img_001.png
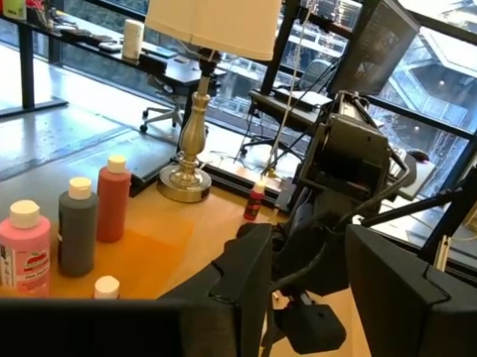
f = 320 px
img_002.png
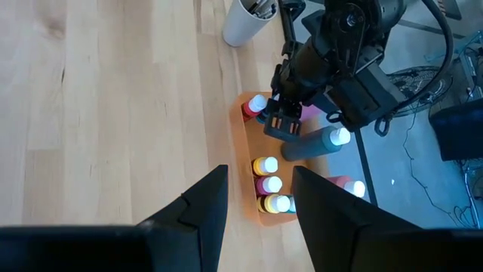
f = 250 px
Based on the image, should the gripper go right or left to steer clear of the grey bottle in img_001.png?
right
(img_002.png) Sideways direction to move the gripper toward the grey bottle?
right
